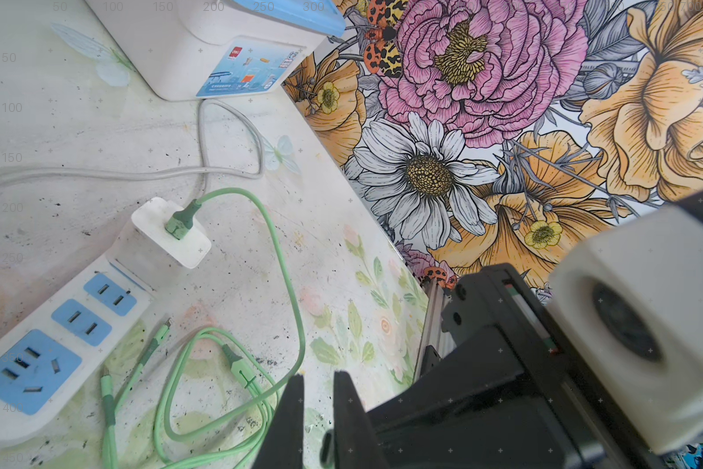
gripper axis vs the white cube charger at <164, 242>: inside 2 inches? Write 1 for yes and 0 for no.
0
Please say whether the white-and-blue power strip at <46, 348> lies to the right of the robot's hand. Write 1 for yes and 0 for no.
0
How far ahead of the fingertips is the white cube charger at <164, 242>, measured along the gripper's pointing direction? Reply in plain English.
The white cube charger at <164, 242> is 4.9 inches ahead.
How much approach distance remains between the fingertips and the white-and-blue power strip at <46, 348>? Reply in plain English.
I'd say 2.8 inches.
